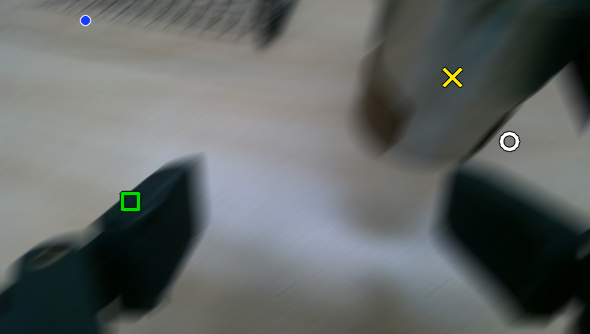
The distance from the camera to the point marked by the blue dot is 8.3 inches.
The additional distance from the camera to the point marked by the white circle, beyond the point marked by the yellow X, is 2.3 inches.
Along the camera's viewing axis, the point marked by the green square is 2.7 inches out.
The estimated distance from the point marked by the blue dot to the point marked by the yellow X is 9.4 inches.
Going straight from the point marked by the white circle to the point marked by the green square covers 7.1 inches.
